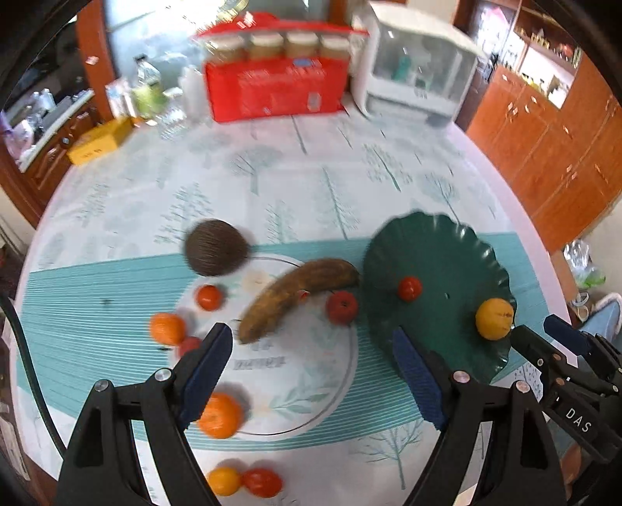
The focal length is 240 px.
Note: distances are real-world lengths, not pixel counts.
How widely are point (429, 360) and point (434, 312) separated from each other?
0.654 ft

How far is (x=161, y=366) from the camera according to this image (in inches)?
8.02

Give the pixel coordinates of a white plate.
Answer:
[311,373]

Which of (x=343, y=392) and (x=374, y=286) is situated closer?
(x=343, y=392)

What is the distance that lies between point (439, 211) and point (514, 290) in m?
0.19

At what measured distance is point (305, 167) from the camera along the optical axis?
36.0cm

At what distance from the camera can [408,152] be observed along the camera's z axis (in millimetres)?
415

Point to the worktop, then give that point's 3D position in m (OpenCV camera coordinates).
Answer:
(116, 217), at (-0.313, -0.075, 0.289)

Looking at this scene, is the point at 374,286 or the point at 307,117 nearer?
the point at 374,286

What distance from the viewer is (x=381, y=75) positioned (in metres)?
0.37

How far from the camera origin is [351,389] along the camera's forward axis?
0.21 metres

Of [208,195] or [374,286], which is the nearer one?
[374,286]

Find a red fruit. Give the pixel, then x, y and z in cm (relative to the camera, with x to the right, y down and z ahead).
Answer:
(342,307), at (3.2, 4.2, 22.9)

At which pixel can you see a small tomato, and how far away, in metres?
[208,297], 0.225 metres

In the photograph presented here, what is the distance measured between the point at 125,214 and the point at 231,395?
31.5cm

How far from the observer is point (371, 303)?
23.5cm

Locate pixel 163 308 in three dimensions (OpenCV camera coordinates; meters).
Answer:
(-0.169, 0.051, 0.235)

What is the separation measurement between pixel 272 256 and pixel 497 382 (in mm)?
342

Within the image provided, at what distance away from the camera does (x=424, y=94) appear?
375 millimetres

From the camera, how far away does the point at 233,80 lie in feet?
1.07

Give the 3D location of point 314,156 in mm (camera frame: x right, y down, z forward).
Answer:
(9, -182, 377)

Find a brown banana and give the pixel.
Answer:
(295, 292)

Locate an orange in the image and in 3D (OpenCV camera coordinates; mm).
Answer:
(167,329), at (-135, 63, 193)
